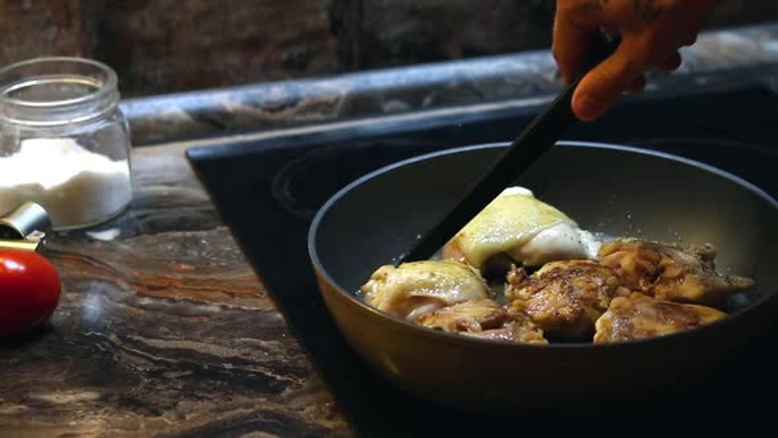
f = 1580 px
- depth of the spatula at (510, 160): 92.9 cm
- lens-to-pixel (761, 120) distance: 133.4 cm
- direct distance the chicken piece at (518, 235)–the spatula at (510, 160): 9.2 cm
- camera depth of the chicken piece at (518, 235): 100.8 cm
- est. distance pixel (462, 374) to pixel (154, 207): 40.8 cm
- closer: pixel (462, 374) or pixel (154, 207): pixel (462, 374)
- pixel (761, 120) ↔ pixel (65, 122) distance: 58.4 cm
